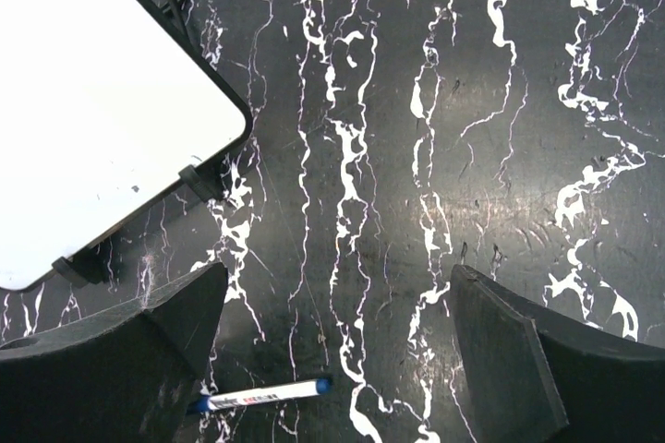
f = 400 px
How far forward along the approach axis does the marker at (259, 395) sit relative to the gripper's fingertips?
0.5 inches.
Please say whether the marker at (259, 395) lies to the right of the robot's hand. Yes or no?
No.
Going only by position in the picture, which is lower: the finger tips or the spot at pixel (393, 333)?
The spot at pixel (393, 333).
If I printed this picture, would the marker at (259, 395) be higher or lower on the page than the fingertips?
Lower.
